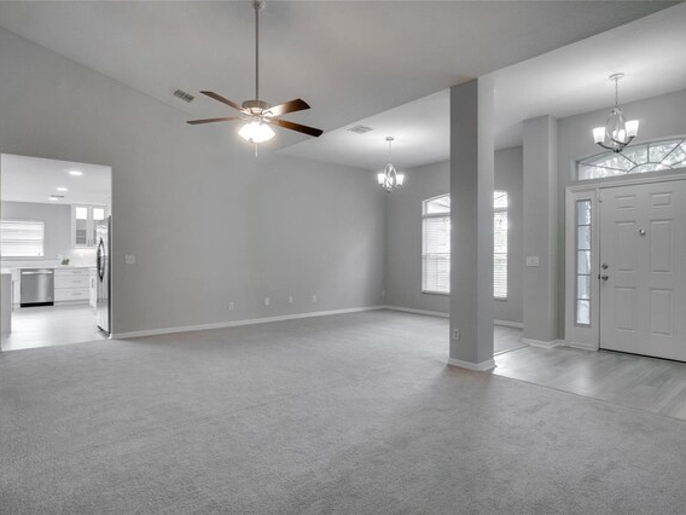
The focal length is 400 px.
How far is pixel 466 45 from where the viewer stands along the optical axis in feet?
11.5

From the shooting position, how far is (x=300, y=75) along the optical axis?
4.67 meters

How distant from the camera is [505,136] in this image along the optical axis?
615 cm

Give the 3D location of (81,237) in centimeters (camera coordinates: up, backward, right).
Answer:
(52, -1042, -685)

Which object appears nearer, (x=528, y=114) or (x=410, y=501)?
(x=410, y=501)

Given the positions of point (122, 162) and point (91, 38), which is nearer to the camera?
point (91, 38)

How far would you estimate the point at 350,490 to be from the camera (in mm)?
2006

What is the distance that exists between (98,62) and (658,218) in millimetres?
7185

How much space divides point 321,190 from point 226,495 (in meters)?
6.55

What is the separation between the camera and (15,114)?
16.2ft

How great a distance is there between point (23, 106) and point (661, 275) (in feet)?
26.0

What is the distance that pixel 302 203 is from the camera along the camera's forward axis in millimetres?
7686

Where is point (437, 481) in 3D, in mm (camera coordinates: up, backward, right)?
(-1171, -2075, 495)

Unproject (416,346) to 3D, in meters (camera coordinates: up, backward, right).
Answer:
(-1.17, -5.23, 0.96)

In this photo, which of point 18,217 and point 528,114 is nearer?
point 528,114

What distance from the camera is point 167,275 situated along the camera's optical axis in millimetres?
6055

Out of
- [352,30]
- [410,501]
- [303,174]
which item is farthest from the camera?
[303,174]

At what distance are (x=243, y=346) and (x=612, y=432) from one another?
4.03 meters

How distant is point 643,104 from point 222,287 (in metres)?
6.29

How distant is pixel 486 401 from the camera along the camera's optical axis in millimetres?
3219

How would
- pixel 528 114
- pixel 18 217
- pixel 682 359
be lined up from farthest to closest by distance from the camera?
pixel 18 217
pixel 528 114
pixel 682 359

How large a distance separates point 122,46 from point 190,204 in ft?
7.44

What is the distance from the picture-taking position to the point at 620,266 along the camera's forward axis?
487 cm
